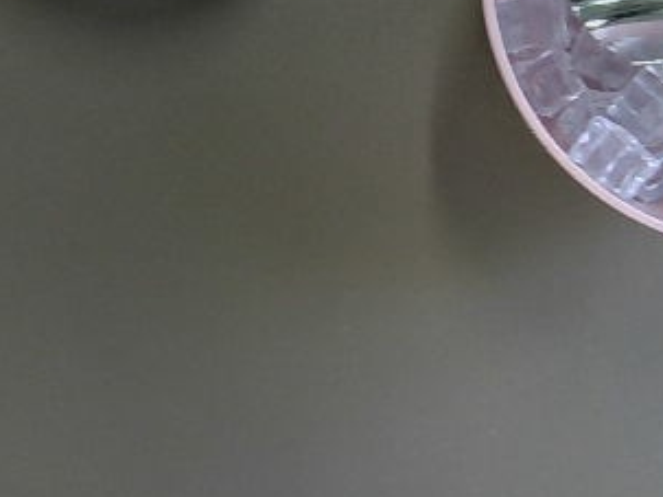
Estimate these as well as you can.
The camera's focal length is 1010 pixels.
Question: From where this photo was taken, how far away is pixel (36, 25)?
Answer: 437 mm

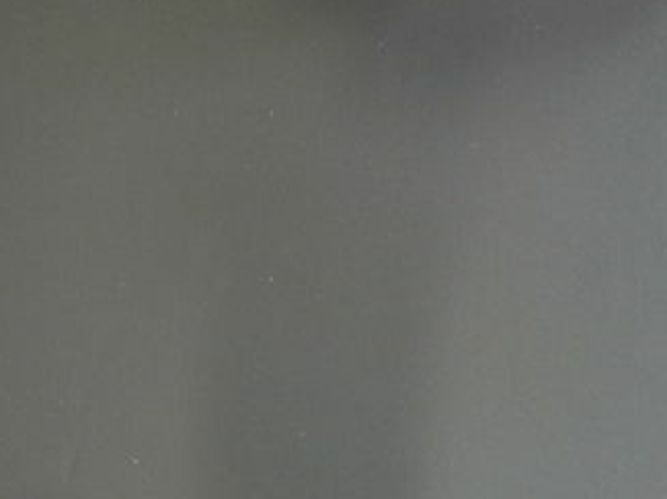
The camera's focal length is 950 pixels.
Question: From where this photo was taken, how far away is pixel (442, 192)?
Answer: 390 mm

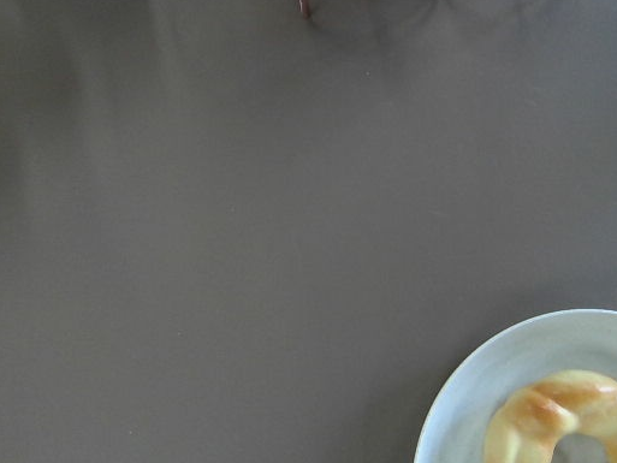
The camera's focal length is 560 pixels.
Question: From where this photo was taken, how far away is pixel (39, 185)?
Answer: 361 mm

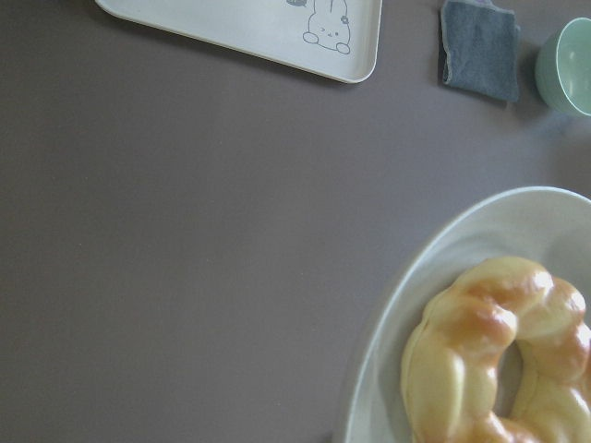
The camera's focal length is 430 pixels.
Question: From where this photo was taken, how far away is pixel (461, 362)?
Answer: 161 mm

